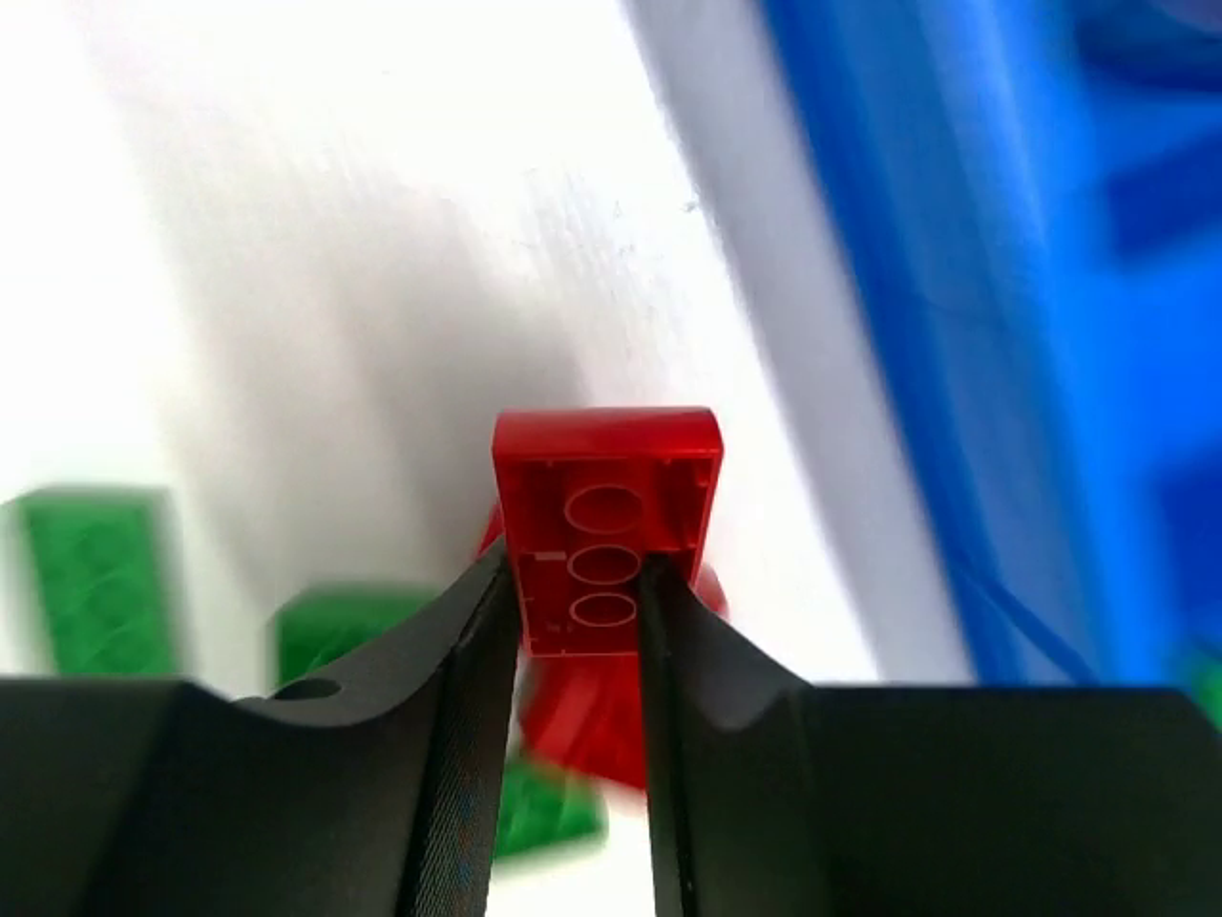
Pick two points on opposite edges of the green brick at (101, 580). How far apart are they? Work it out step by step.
Physical size: about 3.3 cm
Edge pixels: (35, 586), (164, 576)
Size in pixels = sqrt((164 - 35)^2 + (586 - 576)^2) = 129 px
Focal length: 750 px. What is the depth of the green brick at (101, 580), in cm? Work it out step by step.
Depth = focal length * physical size / size in pixels = 750 * 3.3 / 129 = 19.2 cm
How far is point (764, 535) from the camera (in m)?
0.219
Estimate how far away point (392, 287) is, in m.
0.189
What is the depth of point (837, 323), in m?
0.199
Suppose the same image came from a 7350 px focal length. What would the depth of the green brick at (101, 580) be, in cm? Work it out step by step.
Depth = focal length * physical size / size in pixels = 7350 * 3.3 / 129 = 188.0 cm
